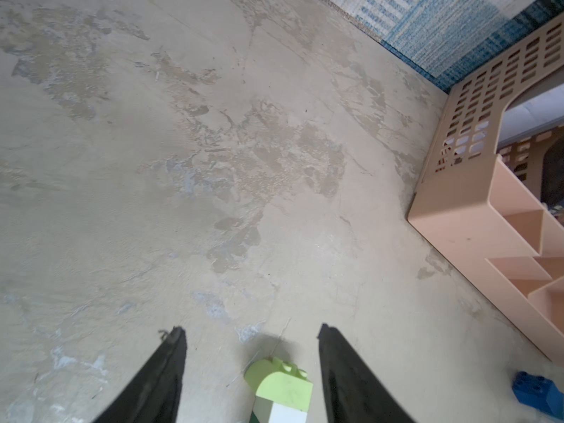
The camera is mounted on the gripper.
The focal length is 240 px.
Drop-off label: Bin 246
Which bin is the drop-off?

Bin 246

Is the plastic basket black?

No, it's a pinkish beige.

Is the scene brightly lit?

Fairly, with soft, even light.

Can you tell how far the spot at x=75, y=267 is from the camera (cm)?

Its depth is about 16.8 cm.

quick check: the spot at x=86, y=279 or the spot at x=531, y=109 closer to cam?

Going with the spot at x=86, y=279.

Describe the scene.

Two dark gripper fingers reach over a worn, pale grey surface, with a lime, white and dark green piece between their tips. A plastic basket with open compartments sits on the right, near a small blue piece. Some blue and white patterned material lies at the top.

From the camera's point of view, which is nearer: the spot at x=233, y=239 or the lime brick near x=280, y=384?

The lime brick near x=280, y=384, it seems.

